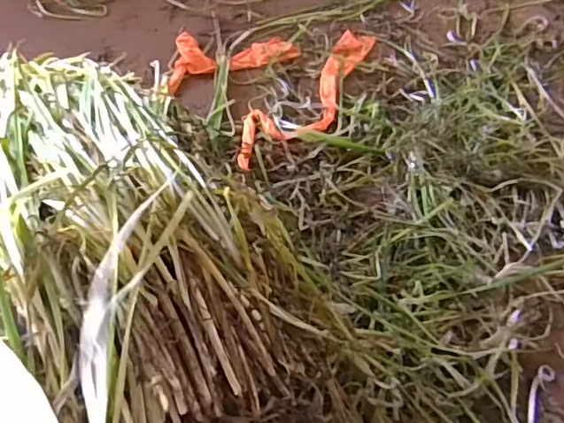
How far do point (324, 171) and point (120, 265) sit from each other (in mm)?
596

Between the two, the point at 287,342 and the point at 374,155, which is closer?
the point at 287,342

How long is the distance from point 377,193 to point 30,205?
2.143 feet

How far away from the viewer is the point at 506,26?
1.318 m

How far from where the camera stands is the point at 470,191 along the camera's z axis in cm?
102.1

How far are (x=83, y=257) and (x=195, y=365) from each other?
0.133 metres

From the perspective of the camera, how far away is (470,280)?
0.911m

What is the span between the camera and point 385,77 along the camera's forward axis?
1172 mm

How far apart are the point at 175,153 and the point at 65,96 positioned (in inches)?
6.66

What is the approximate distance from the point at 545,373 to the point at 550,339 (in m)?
0.057

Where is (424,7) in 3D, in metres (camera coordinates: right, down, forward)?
(0.342, -0.490, 1.318)

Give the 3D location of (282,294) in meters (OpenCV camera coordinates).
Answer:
(0.000, 0.091, 0.605)

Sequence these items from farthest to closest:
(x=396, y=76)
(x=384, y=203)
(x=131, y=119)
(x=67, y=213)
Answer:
(x=396, y=76)
(x=384, y=203)
(x=131, y=119)
(x=67, y=213)

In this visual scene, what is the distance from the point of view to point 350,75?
116.7cm

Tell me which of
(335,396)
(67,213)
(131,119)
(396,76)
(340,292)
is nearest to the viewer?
(67,213)

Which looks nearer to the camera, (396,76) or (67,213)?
(67,213)

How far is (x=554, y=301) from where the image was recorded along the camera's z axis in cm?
91.9

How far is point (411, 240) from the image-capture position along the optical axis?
946 mm

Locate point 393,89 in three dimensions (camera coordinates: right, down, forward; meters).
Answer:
(0.235, -0.256, 1.154)

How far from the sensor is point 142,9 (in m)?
1.235

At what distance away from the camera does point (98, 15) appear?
1.215 metres

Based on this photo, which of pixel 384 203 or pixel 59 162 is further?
pixel 384 203

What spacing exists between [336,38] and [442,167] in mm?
414
